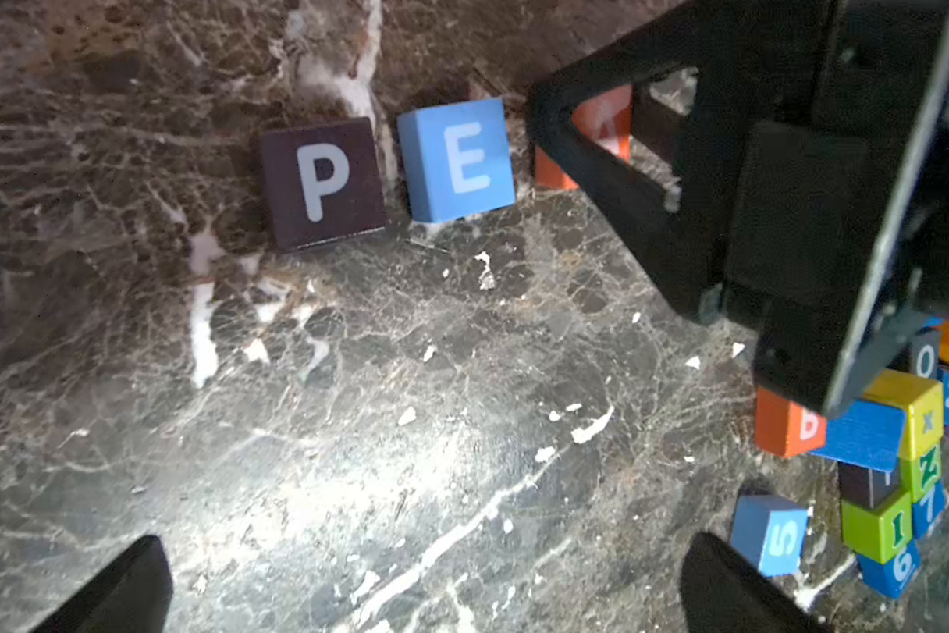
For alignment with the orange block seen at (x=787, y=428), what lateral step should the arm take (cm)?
Right by 16.3 cm
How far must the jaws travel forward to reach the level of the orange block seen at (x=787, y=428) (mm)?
116 mm
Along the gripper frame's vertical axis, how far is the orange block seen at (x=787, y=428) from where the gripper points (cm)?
Down by 7.9 cm
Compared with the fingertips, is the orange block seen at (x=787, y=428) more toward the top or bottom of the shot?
Top
